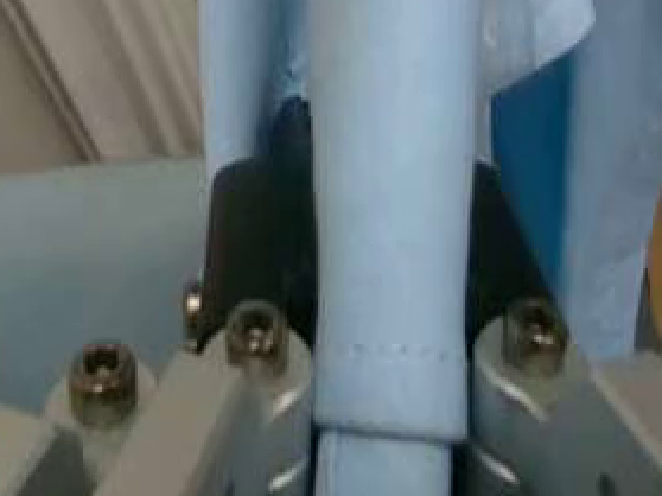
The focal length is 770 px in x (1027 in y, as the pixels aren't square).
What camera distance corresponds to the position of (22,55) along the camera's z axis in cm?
130.8

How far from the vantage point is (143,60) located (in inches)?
55.24

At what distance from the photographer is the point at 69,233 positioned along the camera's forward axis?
0.750 m

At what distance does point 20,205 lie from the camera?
758 millimetres

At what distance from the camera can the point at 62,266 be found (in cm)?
75.0

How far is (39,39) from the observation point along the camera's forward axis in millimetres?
1317

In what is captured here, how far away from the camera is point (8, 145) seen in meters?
1.185
